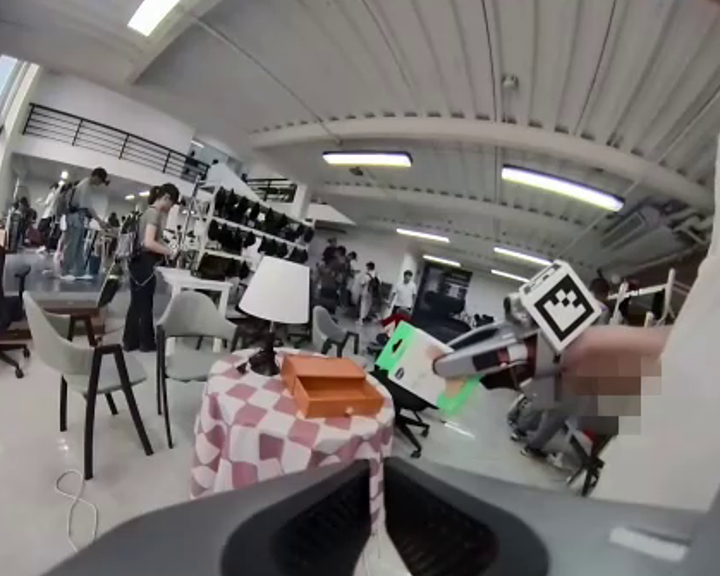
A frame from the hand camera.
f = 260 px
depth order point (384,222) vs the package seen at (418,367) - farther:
point (384,222)
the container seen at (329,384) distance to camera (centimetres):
74
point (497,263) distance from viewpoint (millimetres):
4572
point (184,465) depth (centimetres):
97
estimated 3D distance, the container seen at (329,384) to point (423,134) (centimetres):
264
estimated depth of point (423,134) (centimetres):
248
